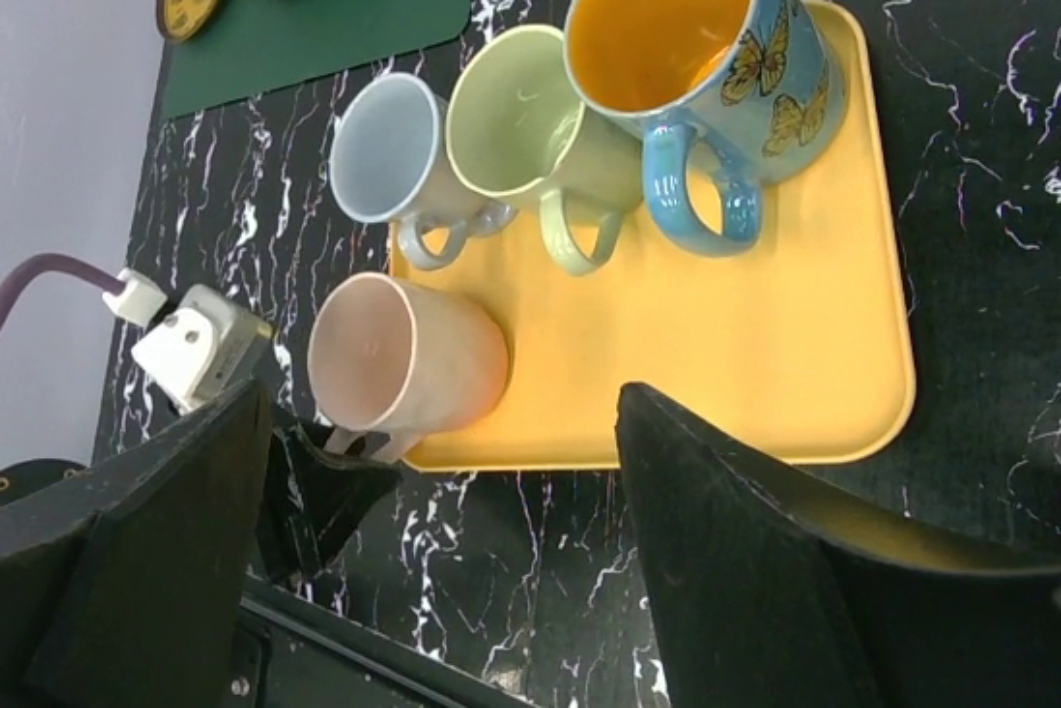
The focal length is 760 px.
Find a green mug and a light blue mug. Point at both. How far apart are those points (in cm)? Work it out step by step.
Green mug: at (526, 146), depth ≈ 43.9 cm
Light blue mug: at (698, 49), depth ≈ 37.3 cm
Offset in the image plane ≈ 8.6 cm
Depth offset = 43.9 − 37.3 = 6.6 cm
Total distance = √(offset in the image plane² + depth offset²) = √(8.6² + 6.6²) = 10.8 cm
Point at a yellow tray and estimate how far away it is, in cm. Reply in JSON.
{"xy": [779, 341], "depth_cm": 35.3}
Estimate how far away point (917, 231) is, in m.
0.33
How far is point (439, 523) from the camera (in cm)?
47.6
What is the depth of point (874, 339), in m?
0.33
